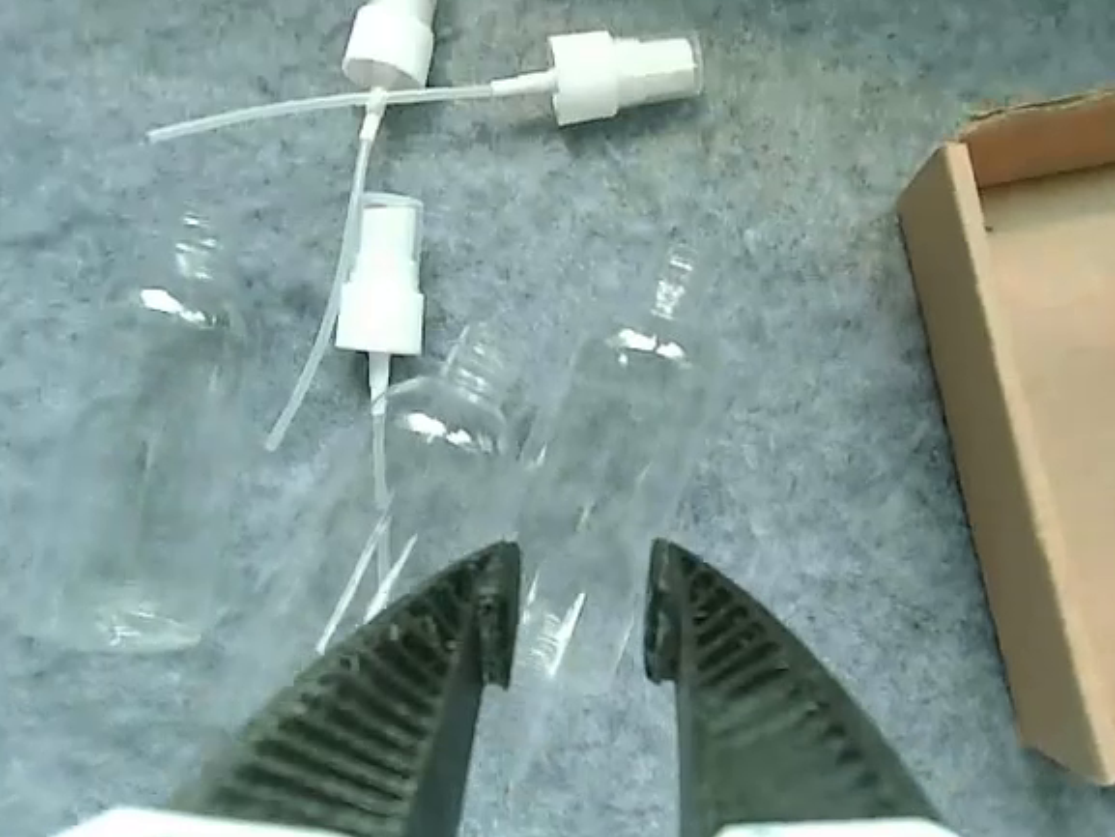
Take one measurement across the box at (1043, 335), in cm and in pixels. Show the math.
Physical size ≈ 15.8 cm
Endpoints: (1043, 103), (1043, 754)
Size in pixels = 754 - 103 = 651 px
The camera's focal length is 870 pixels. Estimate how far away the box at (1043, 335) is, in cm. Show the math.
Distance = focal length * physical size / size in pixels = 870 * 15.8 / 651 = 21.1 cm
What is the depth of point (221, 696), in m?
0.237
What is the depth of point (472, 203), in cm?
25.1
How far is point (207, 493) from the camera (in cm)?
24.3
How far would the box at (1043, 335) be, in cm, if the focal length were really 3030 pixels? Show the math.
Distance = focal length * physical size / size in pixels = 3030 * 15.8 / 651 = 73.5 cm
